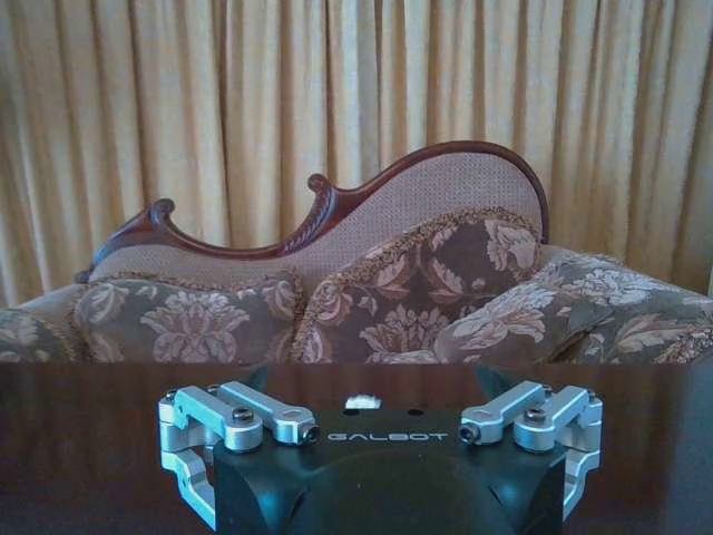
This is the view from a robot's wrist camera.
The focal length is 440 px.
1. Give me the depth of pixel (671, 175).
roughly 203.7 cm
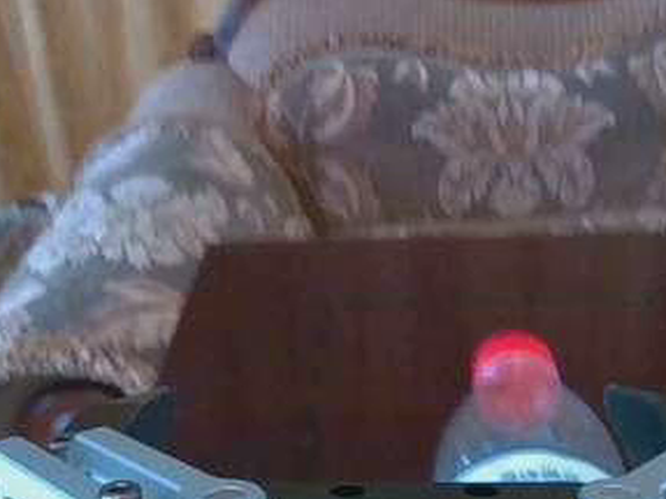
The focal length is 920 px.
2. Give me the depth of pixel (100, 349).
roughly 83.7 cm
